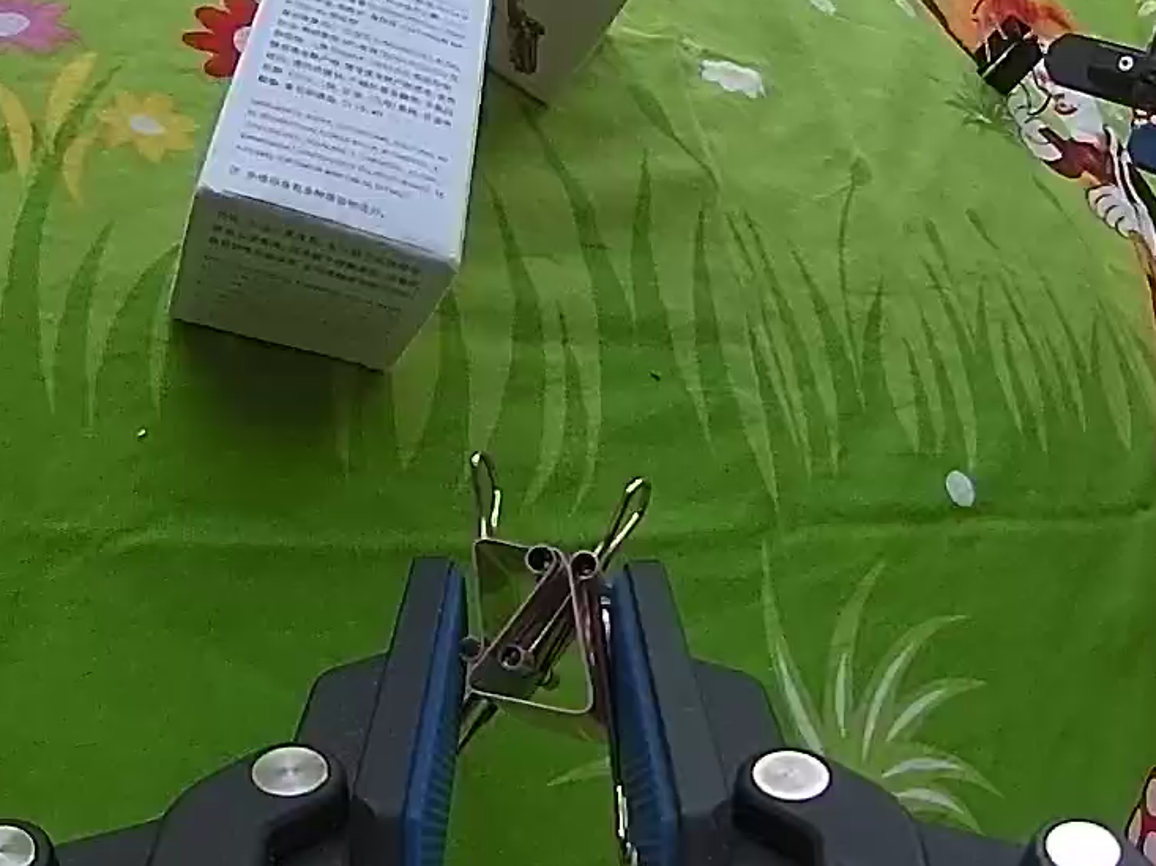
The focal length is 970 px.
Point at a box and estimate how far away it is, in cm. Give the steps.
Location: (331, 190)
Opposite edges: (228, 97), (471, 156)
Size in the image = sqrt((471 - 228)**2 + (156 - 97)**2) = 250 px
True size ~ 4.0 cm
Depth = focal length * true size / size in the image = 970 * 4.0 / 250 = 15.5 cm
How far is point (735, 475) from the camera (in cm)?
19.6
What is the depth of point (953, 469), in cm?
22.5
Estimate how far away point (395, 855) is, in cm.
6.6
